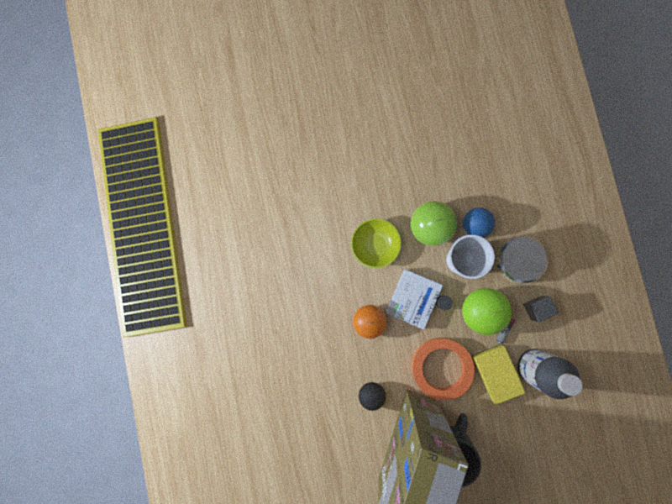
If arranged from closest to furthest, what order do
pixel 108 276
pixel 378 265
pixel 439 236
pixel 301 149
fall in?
pixel 439 236 < pixel 378 265 < pixel 301 149 < pixel 108 276

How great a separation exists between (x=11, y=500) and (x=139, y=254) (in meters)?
1.32

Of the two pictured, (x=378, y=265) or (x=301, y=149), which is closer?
(x=378, y=265)

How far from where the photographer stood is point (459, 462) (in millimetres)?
528

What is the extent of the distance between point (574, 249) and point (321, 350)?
511 mm

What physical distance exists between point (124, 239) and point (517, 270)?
759 mm

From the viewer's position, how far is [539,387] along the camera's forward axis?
2.350 ft

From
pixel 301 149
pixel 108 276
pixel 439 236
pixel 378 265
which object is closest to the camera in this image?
pixel 439 236

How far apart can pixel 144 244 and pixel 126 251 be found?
40mm

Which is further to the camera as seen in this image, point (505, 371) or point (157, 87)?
point (157, 87)

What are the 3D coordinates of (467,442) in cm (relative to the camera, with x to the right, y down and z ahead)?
(22.1, 32.0, 74.9)

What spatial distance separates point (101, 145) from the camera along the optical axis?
0.92 m

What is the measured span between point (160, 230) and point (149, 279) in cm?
9.9

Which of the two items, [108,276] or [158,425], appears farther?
[108,276]

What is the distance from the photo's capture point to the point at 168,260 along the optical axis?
884 millimetres

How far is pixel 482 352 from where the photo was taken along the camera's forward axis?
32.22 inches

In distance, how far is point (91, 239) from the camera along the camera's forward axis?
5.244 feet

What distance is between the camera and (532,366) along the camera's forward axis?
2.451 ft

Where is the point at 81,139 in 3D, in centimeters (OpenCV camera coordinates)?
(-93.1, -41.1, 163.1)

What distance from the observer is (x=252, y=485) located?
852 millimetres

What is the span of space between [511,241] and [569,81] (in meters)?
0.33

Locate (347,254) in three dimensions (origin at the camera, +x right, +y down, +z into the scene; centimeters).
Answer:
(2.2, 0.4, 86.6)

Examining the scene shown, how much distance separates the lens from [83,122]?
5.366 ft
